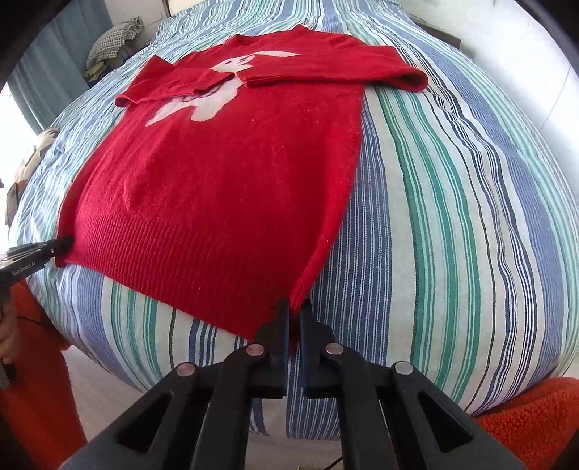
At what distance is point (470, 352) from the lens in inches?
3.51

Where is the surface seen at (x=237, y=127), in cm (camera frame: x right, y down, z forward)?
(-4.5, -9.6, 15.8)

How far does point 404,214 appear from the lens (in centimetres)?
12.7

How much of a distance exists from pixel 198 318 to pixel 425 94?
0.310 meters

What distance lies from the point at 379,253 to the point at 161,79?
420 millimetres

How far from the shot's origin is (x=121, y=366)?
121 millimetres

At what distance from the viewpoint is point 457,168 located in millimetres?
137

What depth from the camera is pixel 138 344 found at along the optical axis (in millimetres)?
117

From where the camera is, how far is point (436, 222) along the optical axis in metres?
0.122

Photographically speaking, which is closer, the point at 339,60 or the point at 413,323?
the point at 413,323

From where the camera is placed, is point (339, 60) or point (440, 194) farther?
point (339, 60)

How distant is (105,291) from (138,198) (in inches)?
3.10

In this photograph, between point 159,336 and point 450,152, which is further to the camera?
point 450,152

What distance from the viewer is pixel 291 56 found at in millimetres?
218

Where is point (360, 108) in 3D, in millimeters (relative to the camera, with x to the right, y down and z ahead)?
(61, -123, 164)

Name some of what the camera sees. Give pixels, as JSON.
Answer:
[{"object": "orange fuzzy rug", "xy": [524, 415]}, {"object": "checked pillow", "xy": [112, 39]}]

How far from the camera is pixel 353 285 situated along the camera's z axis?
11.5cm

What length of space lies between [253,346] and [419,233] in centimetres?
11.2
